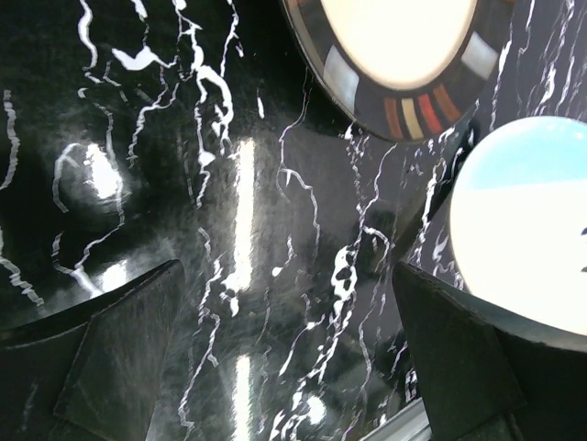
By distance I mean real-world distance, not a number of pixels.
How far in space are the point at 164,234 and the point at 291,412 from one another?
17.4 cm

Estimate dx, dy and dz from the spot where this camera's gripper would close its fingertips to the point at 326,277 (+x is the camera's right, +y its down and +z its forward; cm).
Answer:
(2.4, 1.8, 10.0)

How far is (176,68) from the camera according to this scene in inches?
6.07

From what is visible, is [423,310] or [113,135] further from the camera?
[113,135]

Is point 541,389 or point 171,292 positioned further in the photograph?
point 171,292

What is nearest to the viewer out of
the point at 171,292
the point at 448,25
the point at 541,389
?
the point at 541,389

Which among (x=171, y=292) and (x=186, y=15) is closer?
(x=171, y=292)

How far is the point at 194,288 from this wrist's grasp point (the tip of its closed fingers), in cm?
6.5

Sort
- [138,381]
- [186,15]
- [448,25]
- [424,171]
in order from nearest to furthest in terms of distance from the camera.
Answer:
[138,381] < [186,15] < [448,25] < [424,171]

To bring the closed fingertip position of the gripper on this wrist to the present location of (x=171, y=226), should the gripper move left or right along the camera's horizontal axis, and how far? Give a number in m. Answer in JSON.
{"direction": "left", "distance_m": 0.057}

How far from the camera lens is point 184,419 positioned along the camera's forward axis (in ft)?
0.672

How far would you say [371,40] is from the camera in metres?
0.204

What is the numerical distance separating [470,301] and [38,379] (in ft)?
0.331

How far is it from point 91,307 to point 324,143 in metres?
0.160

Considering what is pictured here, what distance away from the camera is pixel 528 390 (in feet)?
0.212

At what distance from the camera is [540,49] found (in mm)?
365

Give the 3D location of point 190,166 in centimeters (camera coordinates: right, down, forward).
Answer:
(-4.9, -2.7, 16.9)

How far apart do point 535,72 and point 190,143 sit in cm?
38.3

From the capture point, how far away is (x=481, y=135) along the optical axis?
335mm

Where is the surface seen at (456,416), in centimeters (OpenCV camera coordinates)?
(4.2, 5.0, 9.2)

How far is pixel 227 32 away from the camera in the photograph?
16.4 cm

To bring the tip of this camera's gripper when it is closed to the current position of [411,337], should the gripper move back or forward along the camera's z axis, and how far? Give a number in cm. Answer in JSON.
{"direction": "back", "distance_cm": 2.3}

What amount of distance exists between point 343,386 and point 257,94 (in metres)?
0.240

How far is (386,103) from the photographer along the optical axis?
0.211 metres

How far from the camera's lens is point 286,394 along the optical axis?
0.256 metres

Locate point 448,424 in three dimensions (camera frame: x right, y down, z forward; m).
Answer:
(0.042, 0.055, 0.097)

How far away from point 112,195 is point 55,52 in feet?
0.182
